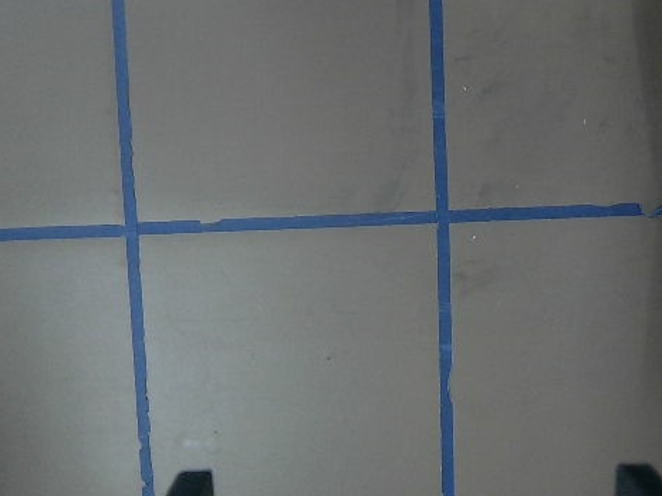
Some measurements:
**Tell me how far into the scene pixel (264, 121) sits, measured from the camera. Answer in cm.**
Roughly 51.3 centimetres.

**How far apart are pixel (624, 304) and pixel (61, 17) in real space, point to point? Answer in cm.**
About 49.3 centimetres, straight-line.

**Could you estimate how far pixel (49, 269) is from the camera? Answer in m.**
Its depth is about 0.539 metres.

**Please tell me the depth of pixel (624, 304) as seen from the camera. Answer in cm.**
That's 50.9 centimetres.

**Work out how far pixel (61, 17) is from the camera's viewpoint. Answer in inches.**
Approximately 20.3 inches.

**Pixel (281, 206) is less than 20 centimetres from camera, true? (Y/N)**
N

